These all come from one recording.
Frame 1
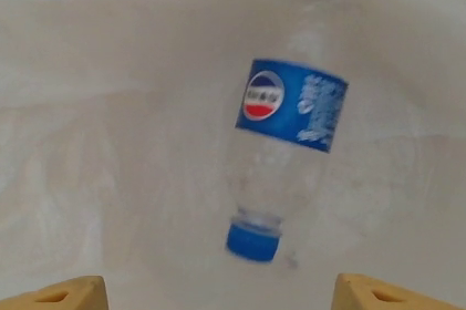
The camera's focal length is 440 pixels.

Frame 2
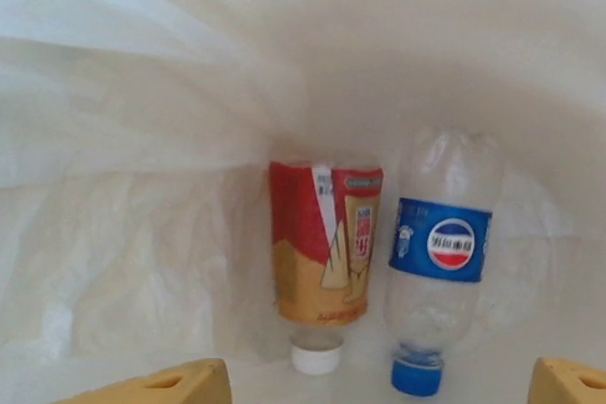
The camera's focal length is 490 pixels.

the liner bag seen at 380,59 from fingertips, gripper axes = left by 0.00 m, up by 0.03 m and forward by 0.17 m
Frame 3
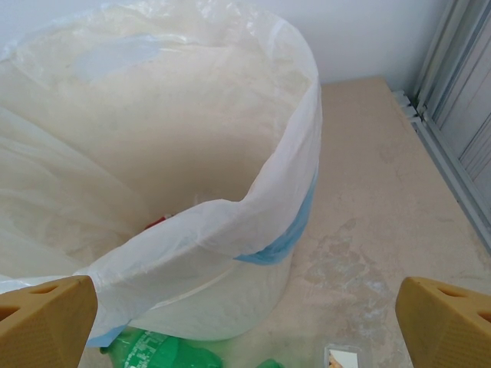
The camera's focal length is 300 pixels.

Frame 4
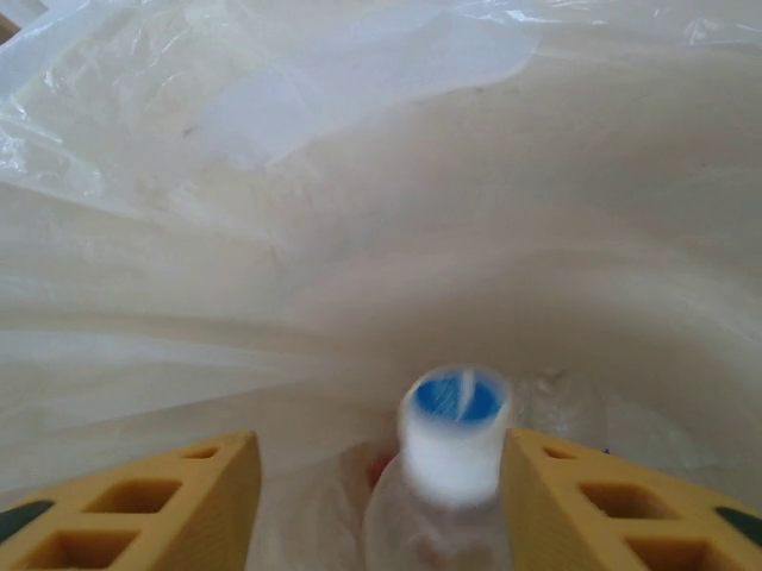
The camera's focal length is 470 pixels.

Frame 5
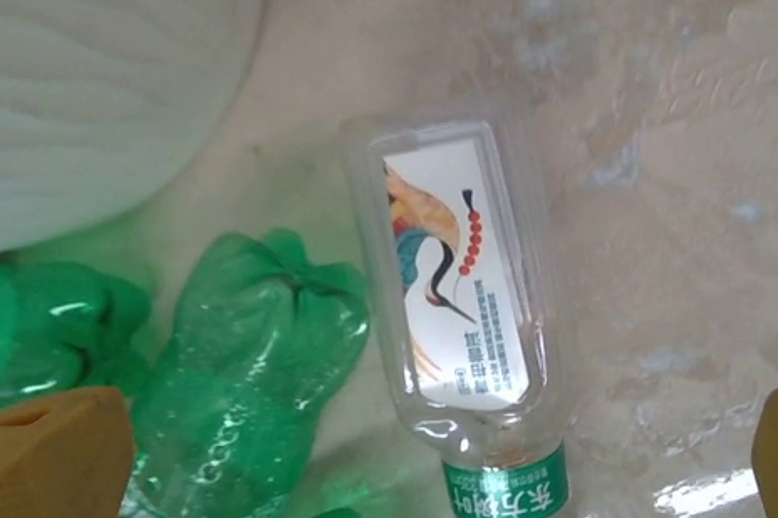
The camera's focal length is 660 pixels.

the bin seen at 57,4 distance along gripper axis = 0.08 m
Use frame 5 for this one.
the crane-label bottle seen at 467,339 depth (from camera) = 0.18 m
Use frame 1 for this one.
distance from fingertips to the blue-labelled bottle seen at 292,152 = 0.17 m
